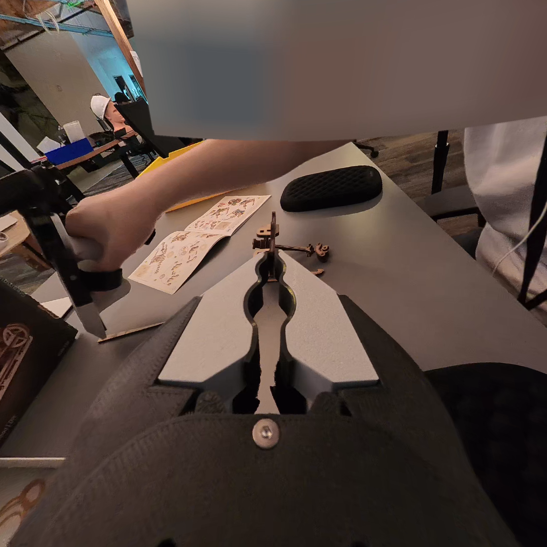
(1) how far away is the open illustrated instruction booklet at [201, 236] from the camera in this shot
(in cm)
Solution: Roughly 43.1 centimeters.
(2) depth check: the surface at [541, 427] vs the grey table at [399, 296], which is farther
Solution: The grey table at [399, 296].
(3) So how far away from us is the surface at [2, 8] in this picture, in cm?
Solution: Roughly 410.5 centimeters.
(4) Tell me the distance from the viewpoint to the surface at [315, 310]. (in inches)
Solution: Roughly 3.5 inches.
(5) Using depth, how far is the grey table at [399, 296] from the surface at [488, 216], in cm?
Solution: Roughly 16.9 centimeters.
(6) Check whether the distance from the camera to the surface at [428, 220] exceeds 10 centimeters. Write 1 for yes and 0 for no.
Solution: 1
